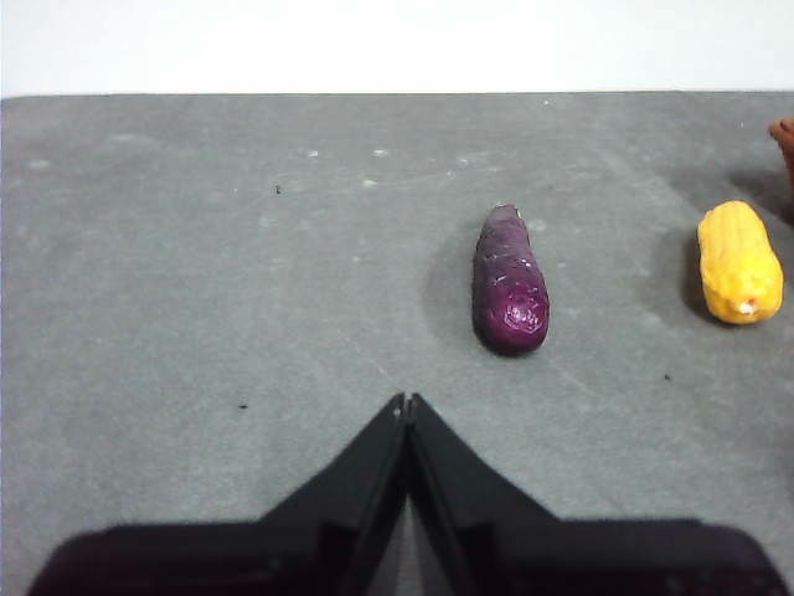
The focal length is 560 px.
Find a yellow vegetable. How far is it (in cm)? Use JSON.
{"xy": [740, 266], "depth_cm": 32.2}
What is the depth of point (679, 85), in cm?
73.2
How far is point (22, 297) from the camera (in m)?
0.34
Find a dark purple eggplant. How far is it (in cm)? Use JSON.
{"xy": [509, 288], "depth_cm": 29.9}
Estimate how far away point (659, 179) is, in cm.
51.0
